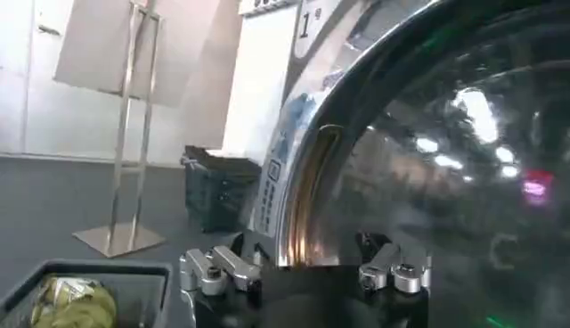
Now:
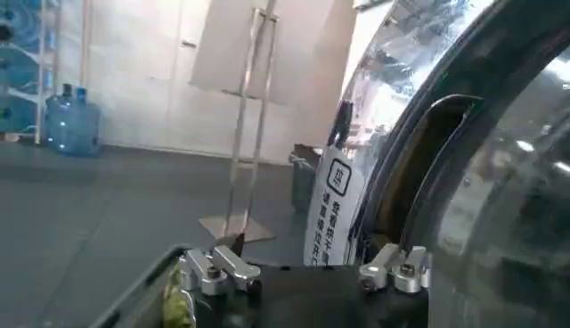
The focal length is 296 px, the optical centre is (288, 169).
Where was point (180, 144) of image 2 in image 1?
[43, 149]
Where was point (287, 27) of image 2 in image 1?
[170, 26]
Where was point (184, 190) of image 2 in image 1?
[53, 202]
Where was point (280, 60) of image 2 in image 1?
[165, 59]
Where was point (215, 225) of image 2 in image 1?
[96, 236]
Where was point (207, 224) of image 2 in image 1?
[85, 236]
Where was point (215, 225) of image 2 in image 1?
[95, 236]
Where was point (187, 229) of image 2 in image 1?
[60, 245]
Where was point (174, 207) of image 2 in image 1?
[39, 222]
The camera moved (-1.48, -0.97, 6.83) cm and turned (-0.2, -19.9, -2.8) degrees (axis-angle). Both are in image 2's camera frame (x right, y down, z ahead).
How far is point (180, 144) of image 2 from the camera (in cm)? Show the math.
Same point in image 1: (43, 149)
Lens distortion: small
Without the rotation = (43, 149) rotated by (0.2, 19.9, 2.8) degrees = (183, 144)
Parallax in x = 183 - 180 = 3 px, too small to triangulate
Depth ~ 303.2 cm
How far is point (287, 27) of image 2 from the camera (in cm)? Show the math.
Same point in image 1: (170, 26)
Lens distortion: small
Without the rotation = (170, 26) rotated by (0.2, 19.9, 2.8) degrees = (285, 32)
Parallax in y = 32 - 27 = 5 px, too small to triangulate
Depth ~ 135.1 cm
